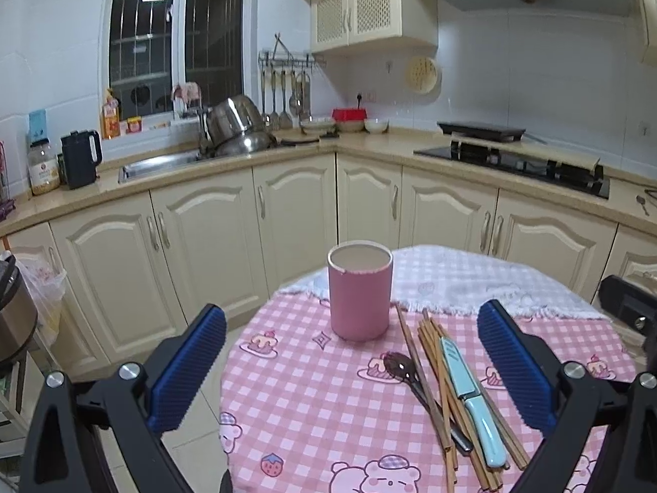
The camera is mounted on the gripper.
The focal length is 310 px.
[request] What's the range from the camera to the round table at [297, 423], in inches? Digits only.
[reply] 10.1
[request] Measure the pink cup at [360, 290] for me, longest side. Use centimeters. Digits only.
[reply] 13.4
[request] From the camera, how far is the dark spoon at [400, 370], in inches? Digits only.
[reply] 12.8
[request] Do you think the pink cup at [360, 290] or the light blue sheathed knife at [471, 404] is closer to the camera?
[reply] light blue sheathed knife
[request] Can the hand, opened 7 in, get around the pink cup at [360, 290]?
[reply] Yes
